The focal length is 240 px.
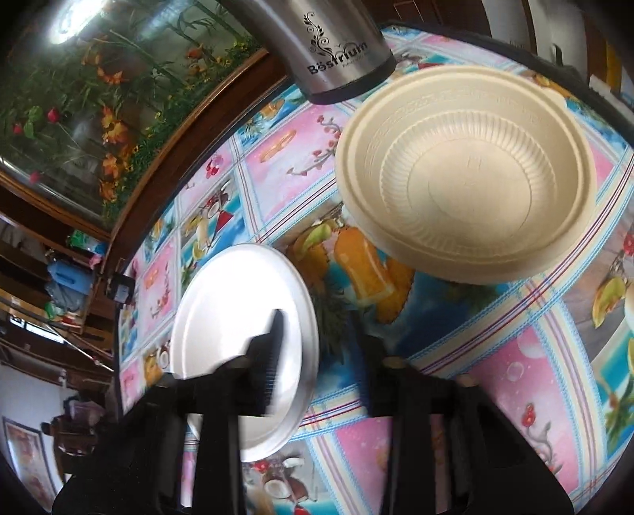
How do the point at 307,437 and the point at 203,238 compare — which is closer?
the point at 307,437

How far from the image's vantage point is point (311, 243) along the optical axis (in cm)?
17.7

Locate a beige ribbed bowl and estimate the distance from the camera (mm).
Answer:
(467,174), 127 mm

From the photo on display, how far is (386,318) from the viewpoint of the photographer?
12.9 cm

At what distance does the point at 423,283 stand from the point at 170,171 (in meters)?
1.14

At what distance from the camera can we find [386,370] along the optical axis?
0.07 metres

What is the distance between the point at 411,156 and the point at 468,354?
131mm

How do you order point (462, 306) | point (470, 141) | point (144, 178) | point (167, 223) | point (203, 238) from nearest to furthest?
point (462, 306), point (470, 141), point (203, 238), point (167, 223), point (144, 178)

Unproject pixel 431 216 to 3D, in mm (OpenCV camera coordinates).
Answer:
(70, -26, 134)

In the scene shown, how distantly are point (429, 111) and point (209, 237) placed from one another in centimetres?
25.0

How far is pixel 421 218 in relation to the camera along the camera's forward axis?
0.14 meters

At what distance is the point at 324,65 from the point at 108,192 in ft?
4.15

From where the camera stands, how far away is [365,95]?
0.21 meters

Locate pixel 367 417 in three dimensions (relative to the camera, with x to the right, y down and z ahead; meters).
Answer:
(0.029, 0.087, 0.112)

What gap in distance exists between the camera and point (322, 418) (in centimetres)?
12.4

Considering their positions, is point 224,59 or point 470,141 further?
point 224,59

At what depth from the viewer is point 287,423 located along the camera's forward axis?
0.291ft

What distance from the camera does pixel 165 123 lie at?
0.80m

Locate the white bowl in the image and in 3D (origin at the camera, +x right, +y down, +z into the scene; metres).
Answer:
(237,309), at (-0.053, 0.035, 0.162)
